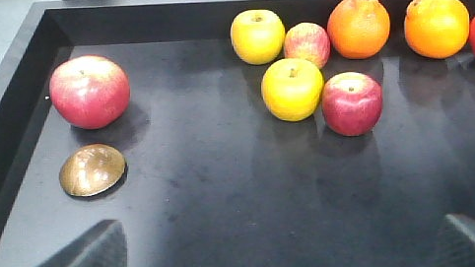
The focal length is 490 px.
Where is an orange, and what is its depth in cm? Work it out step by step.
Pixel: (358, 26)
Endpoints: (331, 40), (387, 12)
Apparent size = sqrt((387 - 331)^2 + (40 - 12)^2) = 63 px
Actual size ≈ 8.8 cm
Distance from the camera = focal length * actual size / apparent size = 490 * 8.8 / 63 = 68.4 cm
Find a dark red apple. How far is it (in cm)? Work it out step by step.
Pixel: (351, 95)
Endpoints: (351, 72), (351, 135)
Apparent size = 135 - 72 = 63 px
Actual size ≈ 8.0 cm
Distance from the camera = focal length * actual size / apparent size = 490 * 8.0 / 63 = 62.2 cm
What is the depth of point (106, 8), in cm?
72.6
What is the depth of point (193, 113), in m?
0.658
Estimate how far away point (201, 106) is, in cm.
66.8
